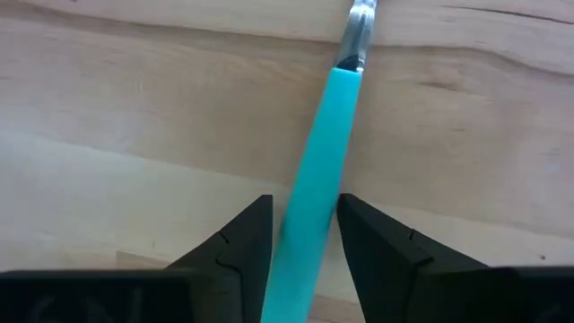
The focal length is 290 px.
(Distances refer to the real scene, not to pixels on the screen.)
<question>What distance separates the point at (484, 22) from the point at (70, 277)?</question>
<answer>114 millimeters</answer>
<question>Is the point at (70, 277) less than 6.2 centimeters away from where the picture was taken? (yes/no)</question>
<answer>yes</answer>
